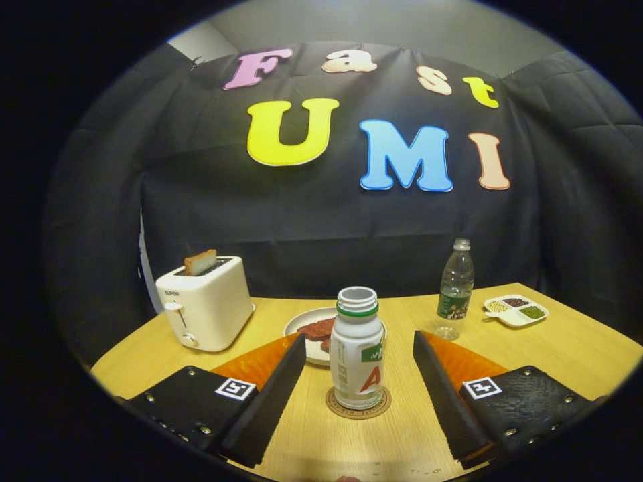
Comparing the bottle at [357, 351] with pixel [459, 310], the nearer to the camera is the bottle at [357, 351].
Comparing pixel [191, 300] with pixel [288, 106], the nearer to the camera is pixel [191, 300].
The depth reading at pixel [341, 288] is 66.9 cm.
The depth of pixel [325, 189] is 64.4 cm.
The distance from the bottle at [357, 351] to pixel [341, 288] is 51.3 cm.
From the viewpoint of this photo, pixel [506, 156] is 64.4 cm away.
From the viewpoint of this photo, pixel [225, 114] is 59.9 cm away.
